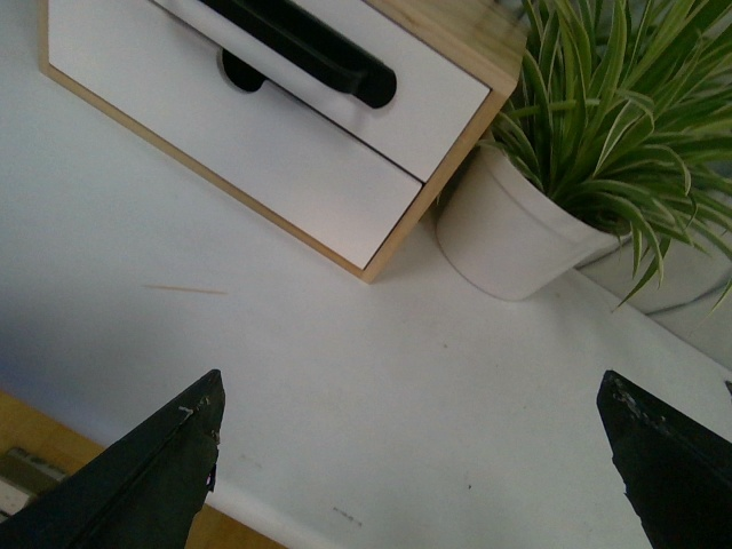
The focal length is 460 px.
Getting the TCP in line with the drawer at (429, 96) takes 0.033 m to the right and 0.024 m up.
Ignoring sideways offset, the drawer at (429, 96) is ahead of the fingertips along the tool axis by 0.247 m.
